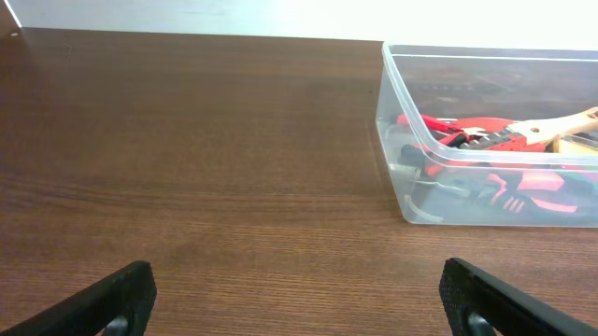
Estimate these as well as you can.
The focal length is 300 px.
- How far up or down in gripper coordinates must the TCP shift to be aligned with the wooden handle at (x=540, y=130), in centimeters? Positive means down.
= 4.1
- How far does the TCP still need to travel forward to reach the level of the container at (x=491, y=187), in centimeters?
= 12.7
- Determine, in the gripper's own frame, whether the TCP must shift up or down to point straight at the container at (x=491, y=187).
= down
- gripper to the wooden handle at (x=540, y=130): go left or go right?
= right
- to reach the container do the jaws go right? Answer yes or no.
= Yes
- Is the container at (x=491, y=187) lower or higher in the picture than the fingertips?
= Higher
